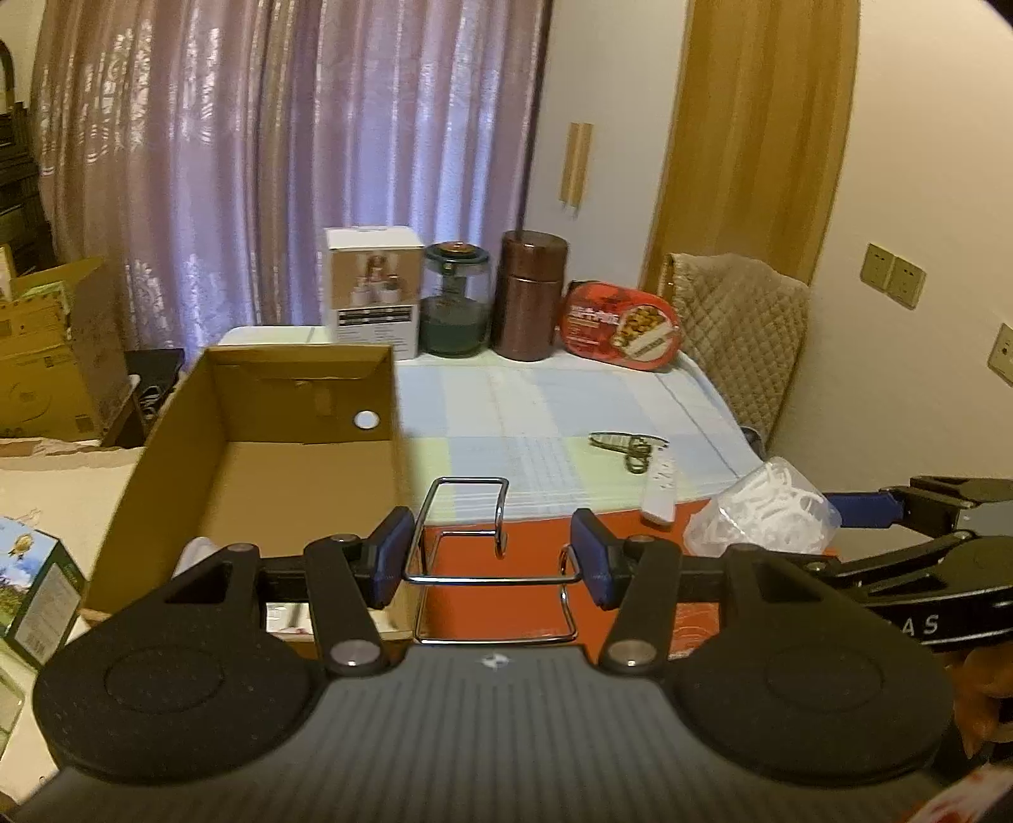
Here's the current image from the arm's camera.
From this view, does the brown flask appear wider than 0.2 m?
nope
What displacement of the white remote seen at 659,490, in camera-frame left/right, up/down and forward/back, would make it coincide with the brown flask seen at 532,258?
0.130 m to the left, 0.314 m up, 0.177 m forward
